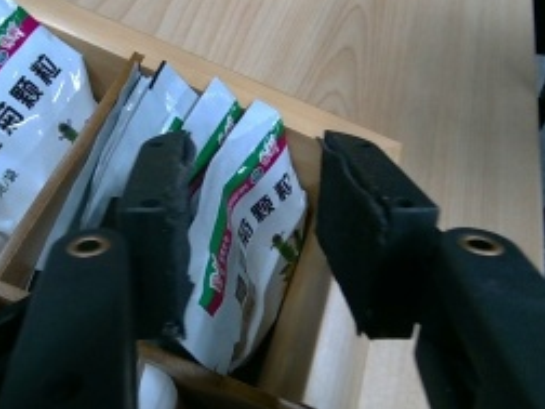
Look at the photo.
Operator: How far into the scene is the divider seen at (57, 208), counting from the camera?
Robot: Looks like 104 mm.
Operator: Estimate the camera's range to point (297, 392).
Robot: The depth is 102 mm.
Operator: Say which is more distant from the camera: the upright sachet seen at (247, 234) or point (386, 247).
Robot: Probably the upright sachet seen at (247, 234).
